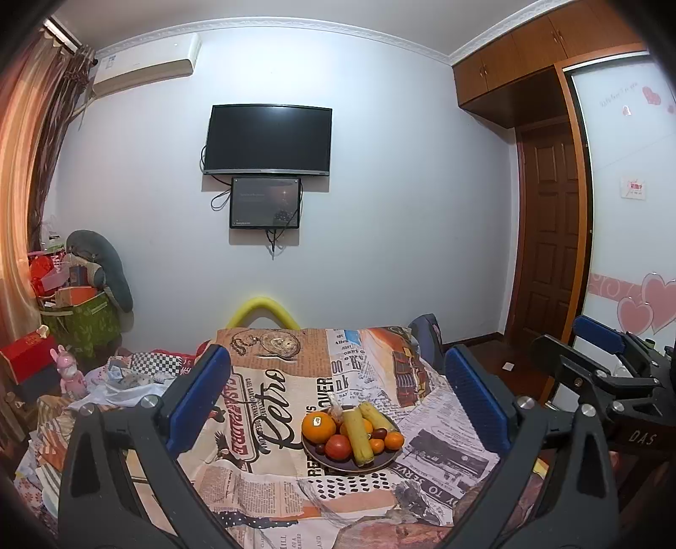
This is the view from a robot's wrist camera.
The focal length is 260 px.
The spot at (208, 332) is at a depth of 145 centimetres.
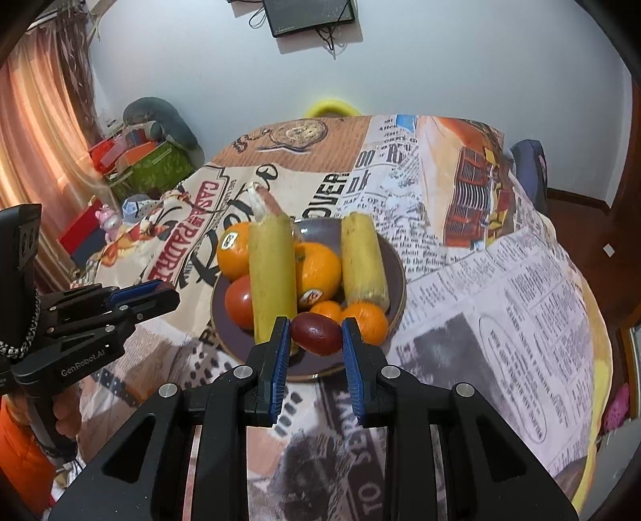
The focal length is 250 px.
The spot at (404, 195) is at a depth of 32 centimetres.
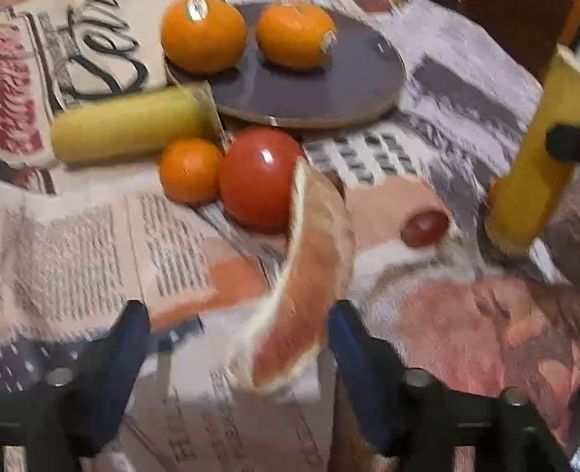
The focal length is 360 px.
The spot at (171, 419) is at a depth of 13 centimetres.
